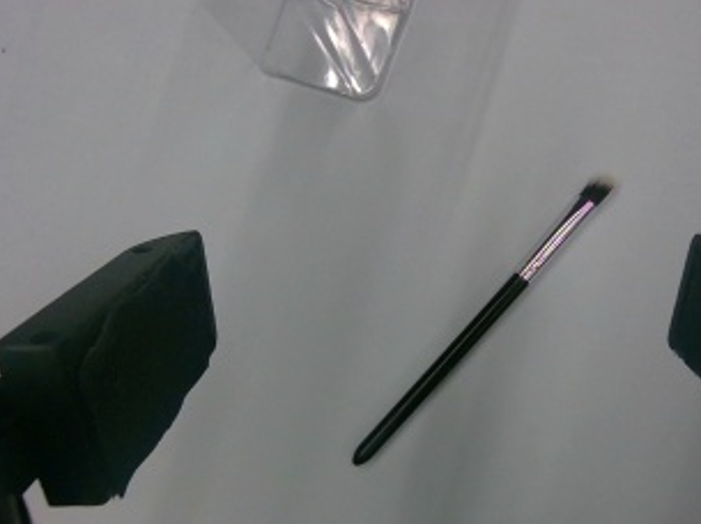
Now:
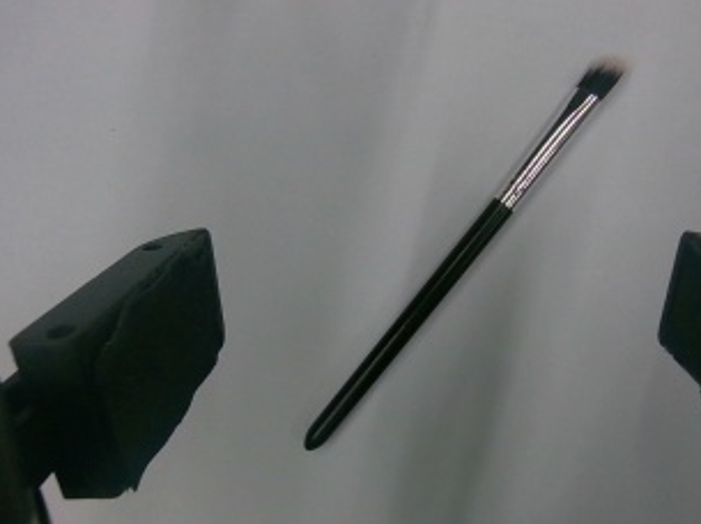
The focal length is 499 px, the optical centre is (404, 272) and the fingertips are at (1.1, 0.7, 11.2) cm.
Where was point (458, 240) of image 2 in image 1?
[487, 301]
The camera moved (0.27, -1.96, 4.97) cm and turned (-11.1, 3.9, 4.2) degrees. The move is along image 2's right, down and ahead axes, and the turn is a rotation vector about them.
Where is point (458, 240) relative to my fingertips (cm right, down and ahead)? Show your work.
In image 1: (487, 301)
Lens distortion: small
Without the rotation = (487, 301) rotated by (11.1, -3.9, -4.2) degrees = (451, 199)
Disparity in y = 199 - 240 = -41 px
Pixels from centre = 199 - 272 = -73 px
Depth = (focal length * move down - pixels from centre * move ahead) / disparity = (499 * (-1.96) - (-73) * 4.97) / (-41) = (-978.04 - (-362.81)) / (-41) = -615.23 / (-41) = 15.0 cm
Right of the camera = (x - centre x) * depth / focal length = (458 - 404) * 15.0 / 499 = 1.6 cm
Down from the camera = (y - centre y) * depth / focal length = (240 - 272) * 15.0 / 499 = -1.0 cm
Offset = (right, down, depth) - fingertips = (1.6, -1.0, 15.0) - (1.1, 0.7, 11.2) = (0.5, -1.7, 3.8) cm
Between the fingers? no
